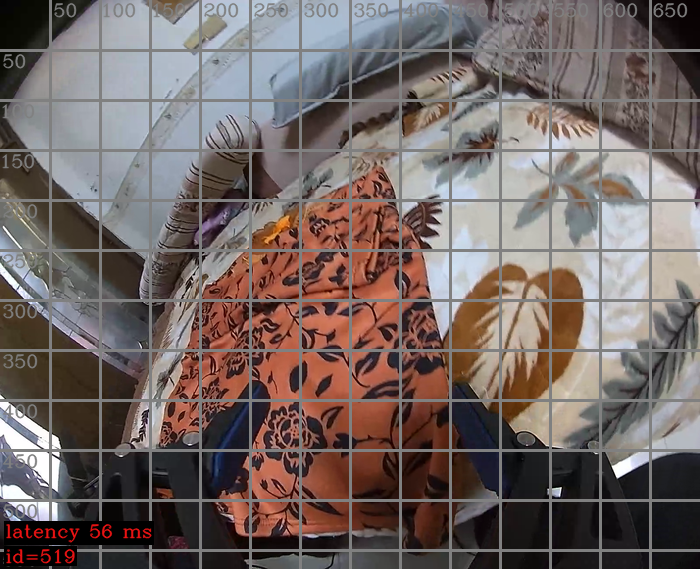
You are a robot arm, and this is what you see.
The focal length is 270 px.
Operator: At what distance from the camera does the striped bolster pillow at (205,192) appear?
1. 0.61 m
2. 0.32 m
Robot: 1
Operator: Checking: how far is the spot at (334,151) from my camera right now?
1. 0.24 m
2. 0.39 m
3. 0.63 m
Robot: 3
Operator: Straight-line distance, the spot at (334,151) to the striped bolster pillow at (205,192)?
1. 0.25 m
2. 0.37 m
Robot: 2
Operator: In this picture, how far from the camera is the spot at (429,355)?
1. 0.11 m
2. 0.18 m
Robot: 2
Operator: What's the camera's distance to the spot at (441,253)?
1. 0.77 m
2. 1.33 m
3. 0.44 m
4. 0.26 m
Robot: 4
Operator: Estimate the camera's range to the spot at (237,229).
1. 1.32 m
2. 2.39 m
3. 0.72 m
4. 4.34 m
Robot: 3
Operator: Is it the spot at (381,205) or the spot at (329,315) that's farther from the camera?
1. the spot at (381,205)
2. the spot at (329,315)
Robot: 1
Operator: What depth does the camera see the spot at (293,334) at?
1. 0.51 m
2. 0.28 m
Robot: 2
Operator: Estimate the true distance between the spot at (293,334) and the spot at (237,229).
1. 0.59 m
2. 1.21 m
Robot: 1
